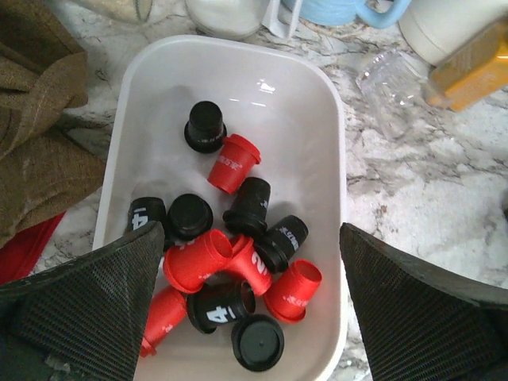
How far do I need to slide sideways to line up with the marble? Use a full sentence. I need to move sideways to line up with the marble, and the move is 18.5 centimeters right.
How far forward of the tool tip is the white jug seen at (436, 27), along the tool axis? Use a full sentence. The white jug seen at (436, 27) lies ahead of the gripper tips, along the gripper axis, by 24.9 centimeters.
How far is the blue mug from the end of the gripper fingers? Tell me briefly. Distance from the fingertips to the blue mug: 26.2 centimeters.
Determine the axial distance between the fingertips and the marble. Use a full sentence. In the pointing direction, the distance still to close between the jaws and the marble is 12.2 centimeters.
